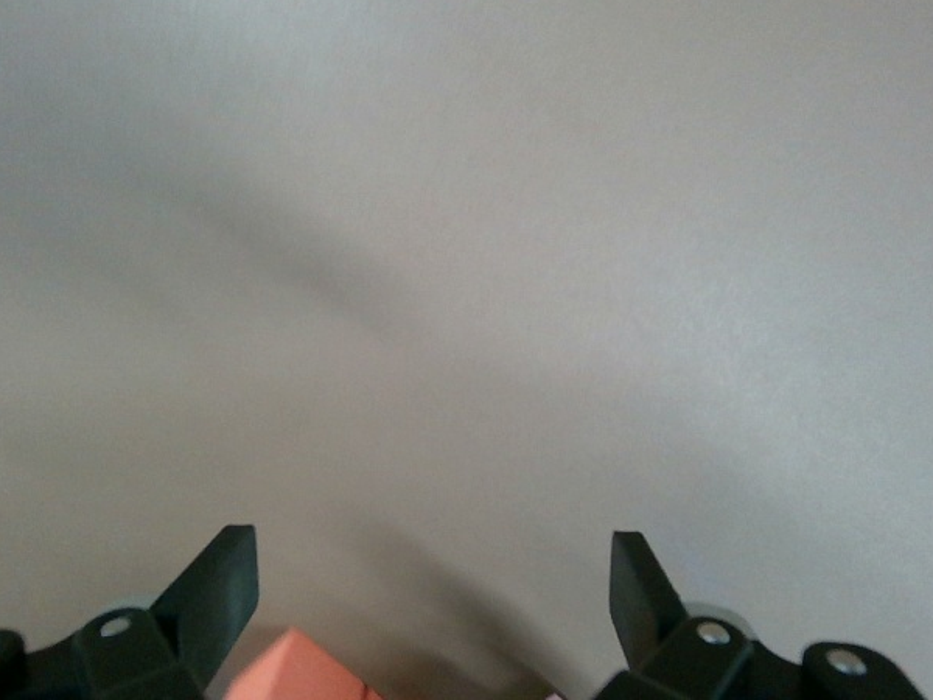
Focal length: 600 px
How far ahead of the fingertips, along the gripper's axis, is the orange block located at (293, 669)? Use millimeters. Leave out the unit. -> 168
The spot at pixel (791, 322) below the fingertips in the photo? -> no
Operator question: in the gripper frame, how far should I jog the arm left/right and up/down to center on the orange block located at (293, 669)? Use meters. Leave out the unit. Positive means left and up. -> 0.094, -0.147
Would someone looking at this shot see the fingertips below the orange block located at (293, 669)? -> no
